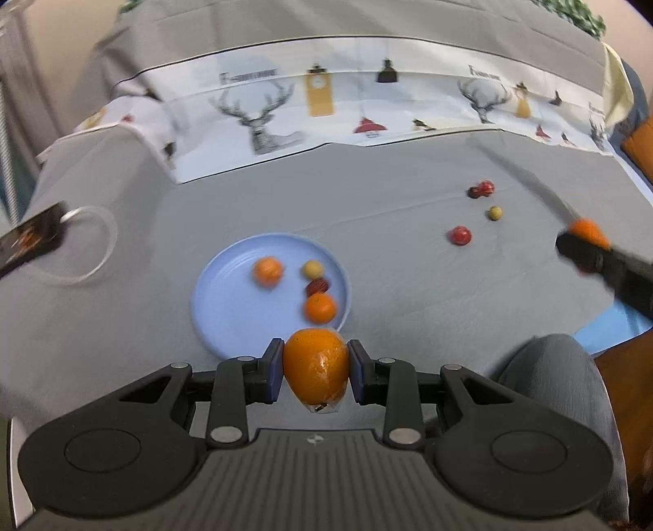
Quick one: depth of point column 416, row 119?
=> 65.1cm, roughly.
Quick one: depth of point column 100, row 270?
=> 28.4cm, roughly.
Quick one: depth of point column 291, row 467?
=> 5.1cm, roughly.
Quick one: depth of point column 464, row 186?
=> 52.1cm, roughly.
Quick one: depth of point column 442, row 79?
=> 59.6cm, roughly.
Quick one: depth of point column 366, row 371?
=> 10.5cm, roughly.
